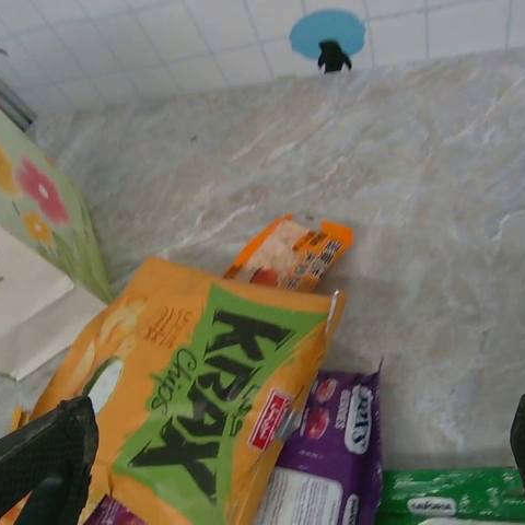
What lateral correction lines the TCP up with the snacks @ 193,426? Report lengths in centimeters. Should be 6.0 centimeters to the left.
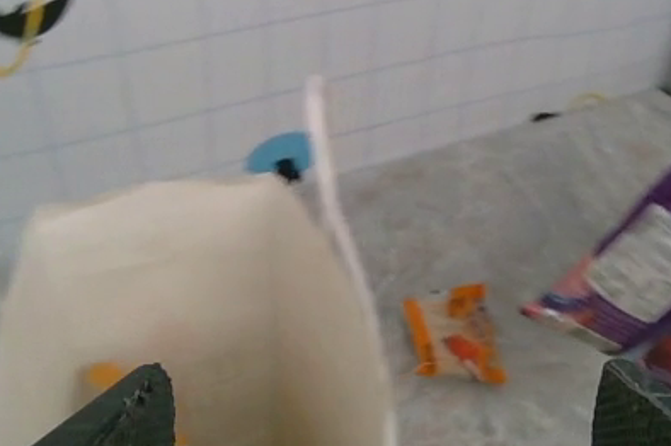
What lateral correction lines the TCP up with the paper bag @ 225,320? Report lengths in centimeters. Should be 8.8 centimeters to the left.
